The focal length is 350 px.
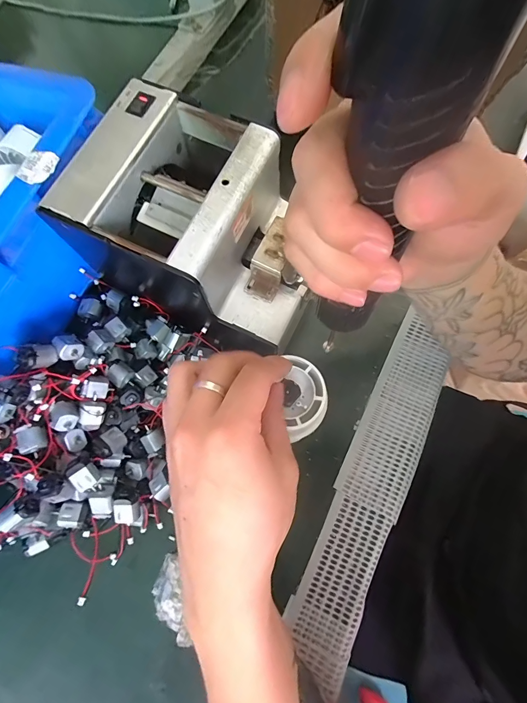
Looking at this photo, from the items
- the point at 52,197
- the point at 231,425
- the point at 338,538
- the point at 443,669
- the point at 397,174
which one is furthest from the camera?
the point at 443,669

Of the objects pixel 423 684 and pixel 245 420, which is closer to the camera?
pixel 245 420

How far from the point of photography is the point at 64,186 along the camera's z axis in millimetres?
232

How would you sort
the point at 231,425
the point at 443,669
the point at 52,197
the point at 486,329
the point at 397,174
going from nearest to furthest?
the point at 397,174 → the point at 231,425 → the point at 52,197 → the point at 486,329 → the point at 443,669

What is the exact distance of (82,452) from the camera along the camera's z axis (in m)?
0.289

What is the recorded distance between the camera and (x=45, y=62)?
99.7 centimetres

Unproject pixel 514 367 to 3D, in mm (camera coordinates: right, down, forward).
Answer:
(208, 13, 290)

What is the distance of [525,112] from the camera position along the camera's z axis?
43.3 centimetres

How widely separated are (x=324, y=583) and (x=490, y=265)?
0.276 metres

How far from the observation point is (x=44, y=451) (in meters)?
0.279

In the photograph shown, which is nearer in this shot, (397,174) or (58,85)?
(397,174)

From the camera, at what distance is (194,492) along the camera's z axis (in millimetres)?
176

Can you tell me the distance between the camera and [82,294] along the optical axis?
1.094 feet

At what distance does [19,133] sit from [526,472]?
52.4 centimetres

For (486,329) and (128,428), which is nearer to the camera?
(486,329)

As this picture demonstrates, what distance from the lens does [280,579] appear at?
1.089ft

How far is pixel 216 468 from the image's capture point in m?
0.171

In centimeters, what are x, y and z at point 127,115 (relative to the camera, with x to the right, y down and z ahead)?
(-9.6, -16.6, 24.7)

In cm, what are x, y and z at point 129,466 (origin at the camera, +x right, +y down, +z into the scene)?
(-11.5, 9.8, 29.9)

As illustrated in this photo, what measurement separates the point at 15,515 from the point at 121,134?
28.4 centimetres

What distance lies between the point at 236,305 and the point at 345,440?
6.30 inches

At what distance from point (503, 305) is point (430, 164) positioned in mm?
179

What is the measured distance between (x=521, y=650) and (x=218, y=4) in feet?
2.399
